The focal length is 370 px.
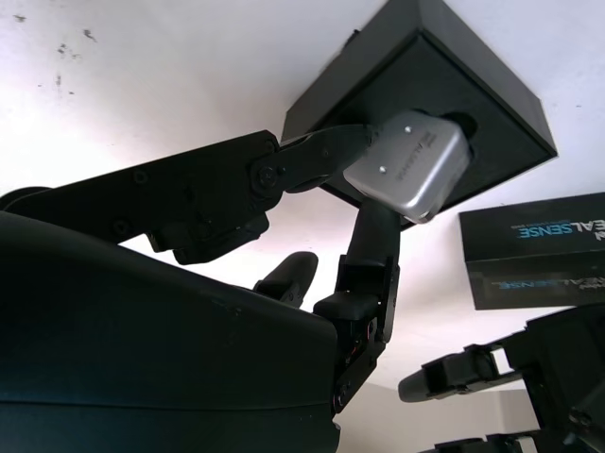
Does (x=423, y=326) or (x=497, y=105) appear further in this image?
(x=423, y=326)

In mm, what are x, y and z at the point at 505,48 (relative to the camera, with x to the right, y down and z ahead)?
(85, -77, 159)

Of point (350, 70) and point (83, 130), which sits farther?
point (83, 130)

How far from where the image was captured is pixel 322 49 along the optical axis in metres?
0.17

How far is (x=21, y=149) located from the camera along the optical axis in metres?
0.26

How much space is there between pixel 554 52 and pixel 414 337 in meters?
0.42

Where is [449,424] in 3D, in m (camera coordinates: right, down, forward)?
(0.347, 0.493, 0.918)

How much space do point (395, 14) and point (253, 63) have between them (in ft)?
0.24

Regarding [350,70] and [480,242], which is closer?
[350,70]

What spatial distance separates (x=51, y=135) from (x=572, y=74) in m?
0.30

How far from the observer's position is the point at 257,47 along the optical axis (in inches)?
6.79

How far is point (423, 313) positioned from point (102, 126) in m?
0.37

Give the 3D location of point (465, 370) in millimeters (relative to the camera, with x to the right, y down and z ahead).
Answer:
(112, 104, 267)

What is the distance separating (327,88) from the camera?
0.531 ft

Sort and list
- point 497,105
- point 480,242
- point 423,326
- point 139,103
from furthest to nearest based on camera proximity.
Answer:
point 423,326 > point 480,242 > point 139,103 > point 497,105

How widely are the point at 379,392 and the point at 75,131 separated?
90.0 cm

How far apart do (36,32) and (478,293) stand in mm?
311

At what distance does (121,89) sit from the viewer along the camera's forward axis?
0.665 feet

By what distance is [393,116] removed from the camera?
143 millimetres

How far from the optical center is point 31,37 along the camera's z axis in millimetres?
182

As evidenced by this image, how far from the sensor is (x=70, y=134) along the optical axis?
0.24 metres

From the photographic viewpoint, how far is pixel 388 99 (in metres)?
0.14

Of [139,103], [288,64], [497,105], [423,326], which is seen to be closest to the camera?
[497,105]
